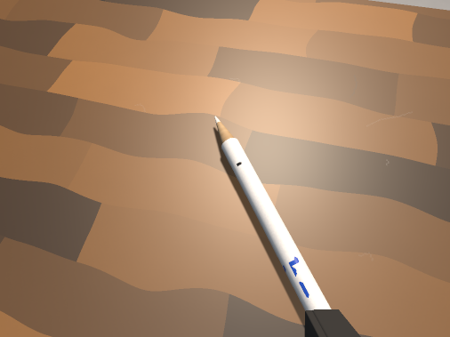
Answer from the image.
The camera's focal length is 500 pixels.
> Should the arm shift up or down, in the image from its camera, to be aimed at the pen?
Up
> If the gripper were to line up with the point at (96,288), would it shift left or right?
Left
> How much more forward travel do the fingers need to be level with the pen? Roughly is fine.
6 cm
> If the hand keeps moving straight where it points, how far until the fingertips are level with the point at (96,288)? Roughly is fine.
5 cm
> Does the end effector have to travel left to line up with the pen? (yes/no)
No
